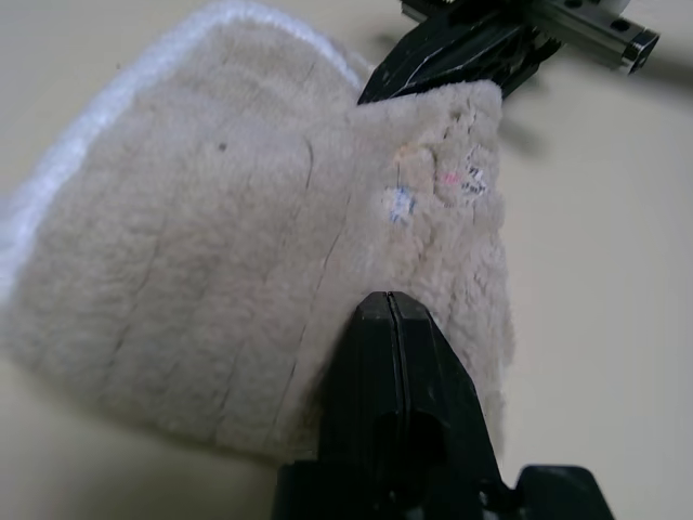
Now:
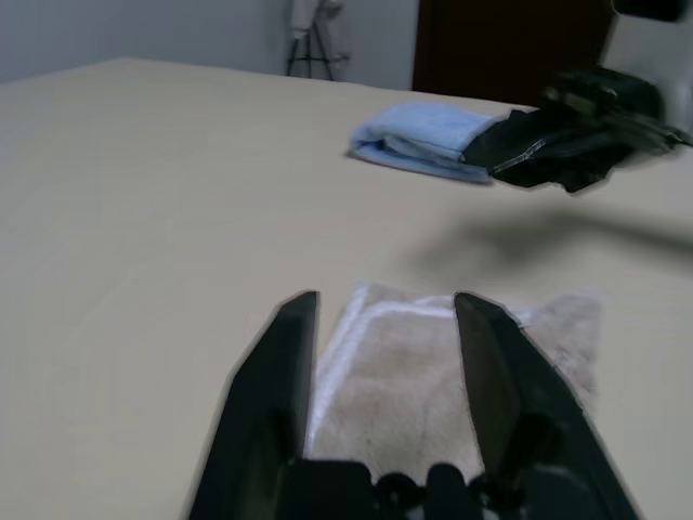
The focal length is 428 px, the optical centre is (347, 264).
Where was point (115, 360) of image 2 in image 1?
out of view
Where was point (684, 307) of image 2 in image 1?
[623, 93]
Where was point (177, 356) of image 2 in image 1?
out of view
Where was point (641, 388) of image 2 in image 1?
[566, 175]
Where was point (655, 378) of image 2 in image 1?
[583, 165]
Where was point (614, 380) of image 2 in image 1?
[537, 166]
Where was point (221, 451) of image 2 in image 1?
on the gripper
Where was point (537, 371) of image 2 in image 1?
on the gripper
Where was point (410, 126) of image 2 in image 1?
out of view
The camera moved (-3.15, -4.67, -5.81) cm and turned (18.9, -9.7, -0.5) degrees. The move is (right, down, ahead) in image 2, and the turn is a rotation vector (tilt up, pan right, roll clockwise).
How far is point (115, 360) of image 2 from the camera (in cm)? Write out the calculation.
In image 1: out of view, so can't triangulate
Estimated depth ≈ 25.5 cm
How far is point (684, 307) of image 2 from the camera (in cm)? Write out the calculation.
In image 1: (623, 93)
Lens distortion: small
With the camera's turn undone = (623, 93) rotated by (-18.9, 9.7, 0.5) degrees = (713, 234)
Shift in y = 234 - 307 = -73 px
Pixels from centre = 234 - 264 = -30 px
Depth = (focal length * move down - pixels from centre * move ahead) / shift = (428 * (-4.67) - (-30) * (-5.81)) / (-73) = (-1998.76 - 174.3) / (-73) = -2173.06 / (-73) = 29.8 cm
